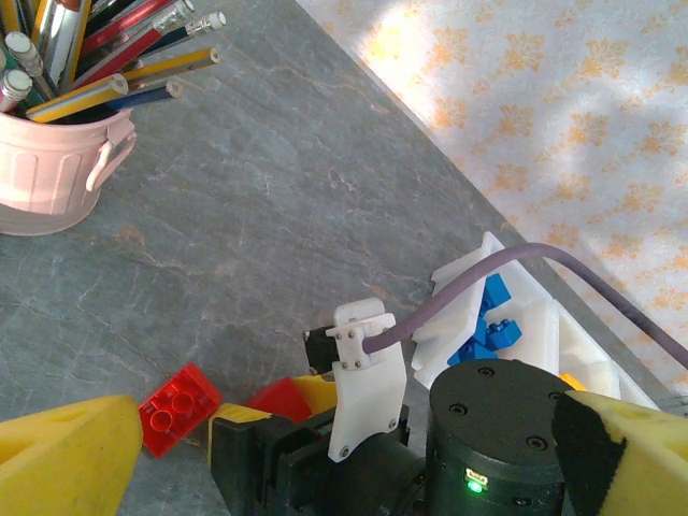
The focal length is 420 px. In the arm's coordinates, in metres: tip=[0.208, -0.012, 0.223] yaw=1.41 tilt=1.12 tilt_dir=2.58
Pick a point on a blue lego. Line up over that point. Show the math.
Blue lego: pixel (502, 333)
Going straight down, the gripper lands at: (116, 468)
Error right in the picture ≈ 0.343 m
Error up in the picture ≈ 0.142 m
Picture right, in the arm's axes = (cos(yaw), sin(yaw)) = (cos(1.41), sin(1.41)) = (0.160, 0.987)
Picture up, in the arm's axes = (-sin(yaw), cos(yaw)) = (-0.987, 0.160)
Move = error right · picture right + error up · picture up = 0.343 · (0.160, 0.987) + 0.142 · (-0.987, 0.160) = (-0.085, 0.361) m
Target = tip + move = (0.208, -0.012) + (-0.085, 0.361) = (0.123, 0.349) m
Length of the move = √((-0.085)² + 0.361²) = 0.371 m
Lined up before the move (within 0.02 m)? 0.371 ≥ 0.02, so no
